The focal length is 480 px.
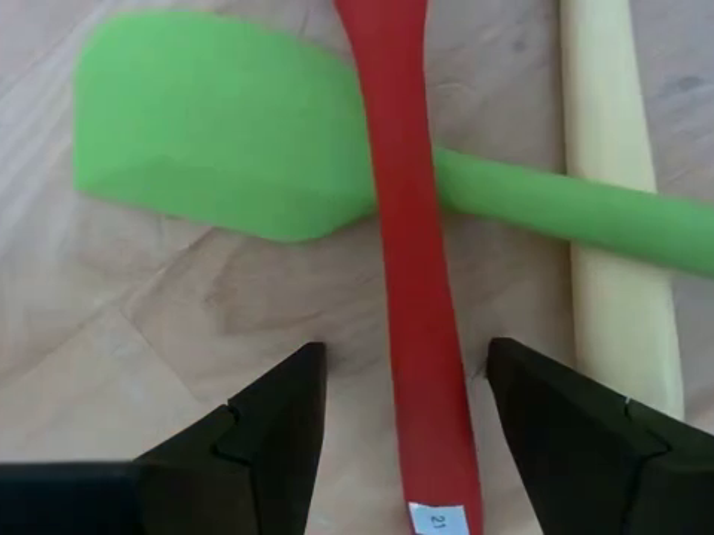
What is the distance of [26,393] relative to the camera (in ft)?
0.370

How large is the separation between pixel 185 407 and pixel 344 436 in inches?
1.48

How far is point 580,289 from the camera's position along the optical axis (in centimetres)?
8.8

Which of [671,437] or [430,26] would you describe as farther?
[430,26]

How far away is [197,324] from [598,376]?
81 millimetres

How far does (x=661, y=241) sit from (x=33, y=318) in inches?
4.97

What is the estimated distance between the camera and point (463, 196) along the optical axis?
8.6cm

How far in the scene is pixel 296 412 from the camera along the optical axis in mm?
77

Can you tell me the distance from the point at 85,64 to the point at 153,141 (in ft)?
0.069

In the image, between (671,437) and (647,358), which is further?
(647,358)

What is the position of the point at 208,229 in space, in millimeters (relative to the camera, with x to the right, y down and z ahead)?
(-30, -8, 99)

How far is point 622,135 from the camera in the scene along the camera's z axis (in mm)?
81

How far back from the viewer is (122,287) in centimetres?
10.3

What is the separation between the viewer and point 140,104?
9.3cm

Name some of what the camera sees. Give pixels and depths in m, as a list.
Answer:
- red utensil handle (414, 283): 0.089 m
- pale handle (628, 324): 0.084 m
- green spatula (225, 134): 0.091 m

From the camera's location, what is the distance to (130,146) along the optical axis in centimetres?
9.6

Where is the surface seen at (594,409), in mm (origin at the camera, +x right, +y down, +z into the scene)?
(35, 21, 69)
